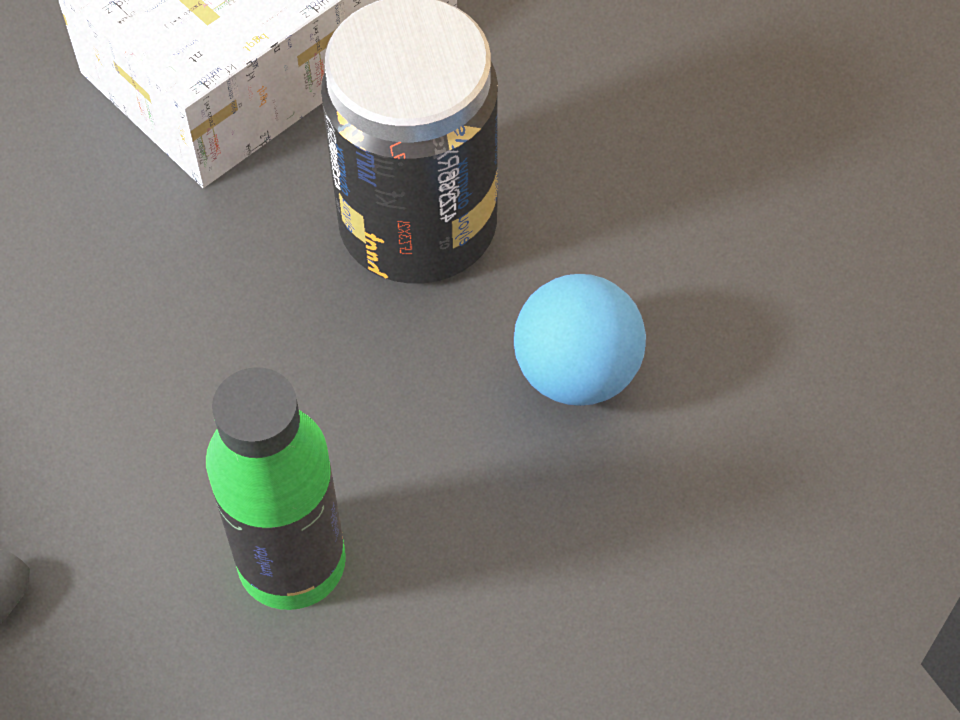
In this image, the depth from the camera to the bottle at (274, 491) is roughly sixty-six centimetres.
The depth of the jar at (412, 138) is seventy-three centimetres.
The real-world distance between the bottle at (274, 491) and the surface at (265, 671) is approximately eleven centimetres.
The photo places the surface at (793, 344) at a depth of eighty-one centimetres.
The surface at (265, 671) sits seventy-three centimetres from the camera.
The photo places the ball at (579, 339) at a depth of seventy-five centimetres.
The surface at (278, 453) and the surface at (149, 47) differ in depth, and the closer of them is the surface at (278, 453).
